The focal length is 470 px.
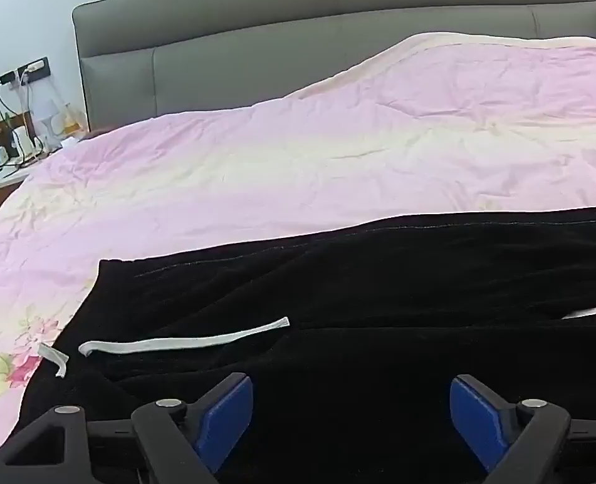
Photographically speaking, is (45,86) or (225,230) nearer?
(225,230)

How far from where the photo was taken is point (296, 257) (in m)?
0.579

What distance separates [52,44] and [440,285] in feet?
5.967

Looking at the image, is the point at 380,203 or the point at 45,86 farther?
the point at 45,86

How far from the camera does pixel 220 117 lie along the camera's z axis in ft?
3.807

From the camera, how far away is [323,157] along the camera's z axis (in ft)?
2.845

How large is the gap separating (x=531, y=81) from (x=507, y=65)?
0.091m

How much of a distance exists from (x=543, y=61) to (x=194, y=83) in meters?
1.047

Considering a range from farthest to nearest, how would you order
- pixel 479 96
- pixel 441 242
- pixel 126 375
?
1. pixel 479 96
2. pixel 441 242
3. pixel 126 375

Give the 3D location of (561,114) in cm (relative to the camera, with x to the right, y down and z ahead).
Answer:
(56.6, -28.8, 87.7)

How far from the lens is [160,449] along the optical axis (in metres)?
0.077

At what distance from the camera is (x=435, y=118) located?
0.951 m

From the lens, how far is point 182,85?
1.440 meters

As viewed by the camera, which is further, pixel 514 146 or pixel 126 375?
pixel 514 146

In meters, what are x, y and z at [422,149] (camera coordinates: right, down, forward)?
(0.225, -0.172, 0.825)

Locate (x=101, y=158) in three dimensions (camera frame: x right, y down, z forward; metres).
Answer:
(-0.497, -0.212, 1.087)

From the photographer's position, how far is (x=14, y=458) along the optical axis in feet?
0.238

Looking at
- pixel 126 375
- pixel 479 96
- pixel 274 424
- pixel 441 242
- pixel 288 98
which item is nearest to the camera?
pixel 274 424

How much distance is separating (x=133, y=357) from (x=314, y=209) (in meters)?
0.353

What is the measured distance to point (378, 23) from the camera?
1.307 metres

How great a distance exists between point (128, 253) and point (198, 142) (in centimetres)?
44.5

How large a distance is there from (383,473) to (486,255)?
312 mm

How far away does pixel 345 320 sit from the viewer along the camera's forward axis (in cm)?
45.5
